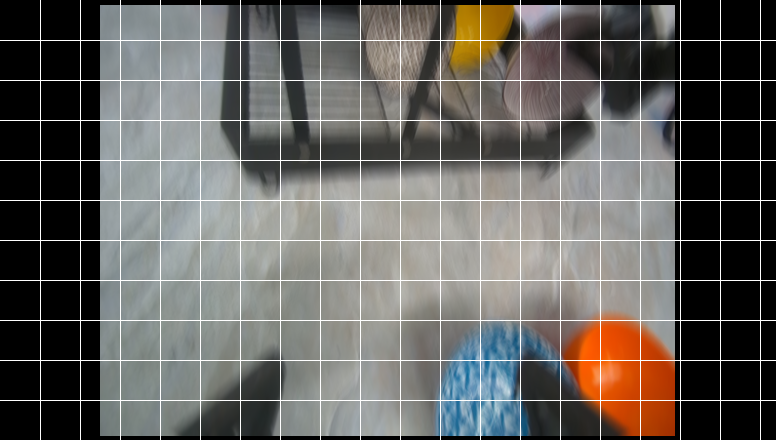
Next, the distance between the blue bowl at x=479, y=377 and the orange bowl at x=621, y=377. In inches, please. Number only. 5.6
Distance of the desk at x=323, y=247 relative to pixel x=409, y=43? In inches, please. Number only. 11.6
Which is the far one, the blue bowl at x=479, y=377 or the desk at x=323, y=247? desk
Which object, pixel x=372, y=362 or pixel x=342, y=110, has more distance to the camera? pixel x=342, y=110
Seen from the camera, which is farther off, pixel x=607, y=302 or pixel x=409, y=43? pixel x=409, y=43
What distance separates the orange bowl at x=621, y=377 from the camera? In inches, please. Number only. 8.4
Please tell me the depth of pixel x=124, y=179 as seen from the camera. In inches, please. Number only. 9.4
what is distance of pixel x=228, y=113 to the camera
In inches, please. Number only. 8.3
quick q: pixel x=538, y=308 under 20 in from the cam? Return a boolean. true
